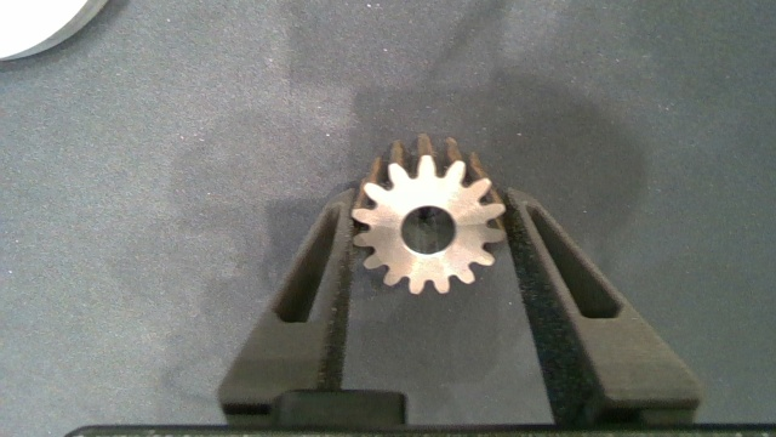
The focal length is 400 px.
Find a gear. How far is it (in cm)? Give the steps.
Position in the image: (424, 192)
Opposite edges: (365, 223), (486, 223)
Size in pixels = 486 - 365 = 121 px
Physical size ≈ 3.3 cm
Distance from the camera = focal length × physical size / size in pixels = 400 × 3.3 / 121 = 10.9 cm
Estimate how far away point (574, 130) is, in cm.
11.9
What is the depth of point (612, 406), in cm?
6.1
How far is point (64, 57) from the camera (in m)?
0.115
